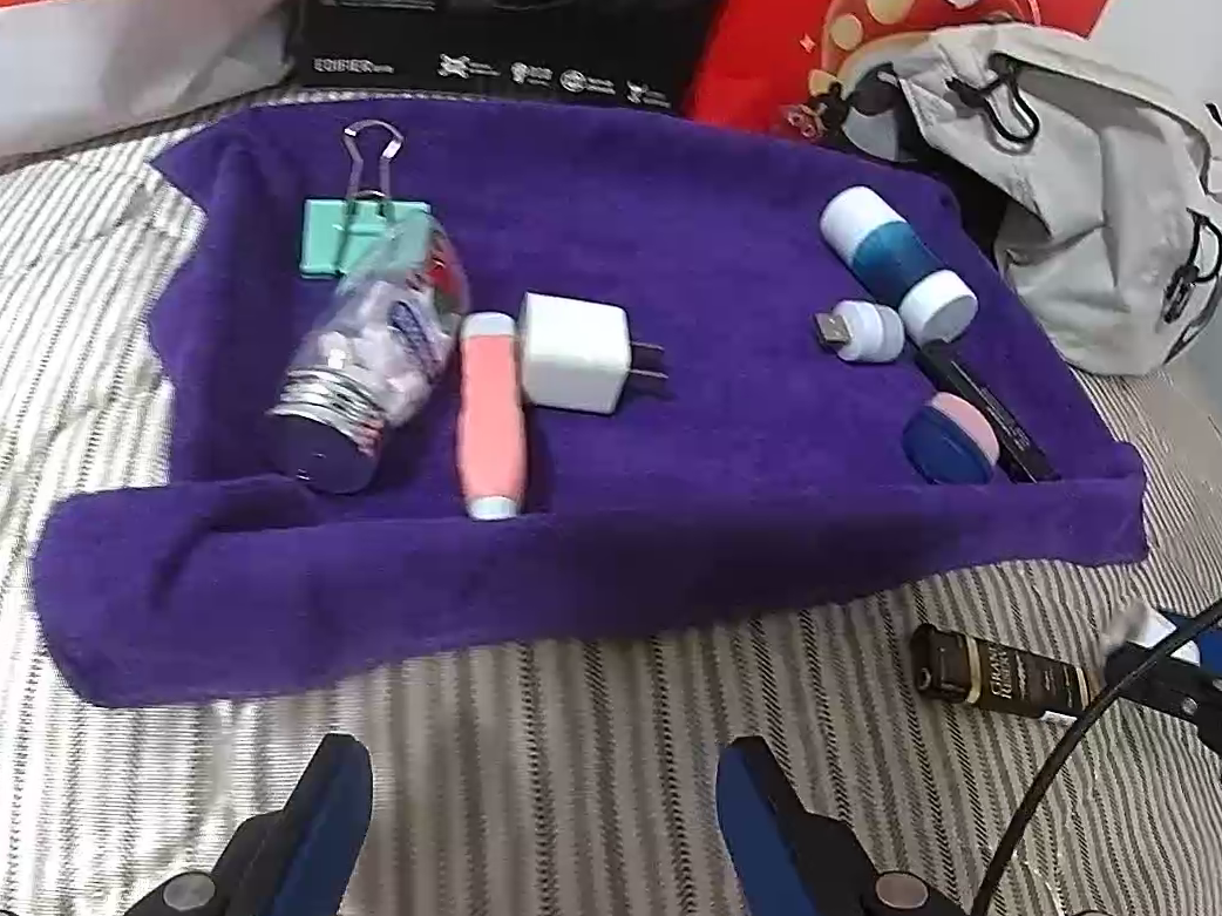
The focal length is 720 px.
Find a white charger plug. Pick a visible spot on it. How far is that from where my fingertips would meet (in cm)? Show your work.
Where the fingertips would meet: at (543, 752), depth ≈ 13.1 cm
White charger plug: at (577, 353), depth ≈ 19.0 cm
Ahead = object depth - fingertip depth = 19.0 - 13.1 = 5.9 cm
Right of the fingertips ≈ 0.9 cm
Down from the fingertips ≈ -9.2 cm
Distance = √(ahead² + right² + down²) = √(5.9² + 0.9² + (-9.2)²) = 11.0 cm
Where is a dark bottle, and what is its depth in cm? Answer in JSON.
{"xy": [1003, 673], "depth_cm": 18.8}
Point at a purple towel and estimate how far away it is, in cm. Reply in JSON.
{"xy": [674, 550], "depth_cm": 15.9}
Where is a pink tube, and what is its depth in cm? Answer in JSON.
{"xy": [493, 415], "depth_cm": 18.2}
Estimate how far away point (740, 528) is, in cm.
16.0
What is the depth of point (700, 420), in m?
0.219
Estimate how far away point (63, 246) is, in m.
0.221
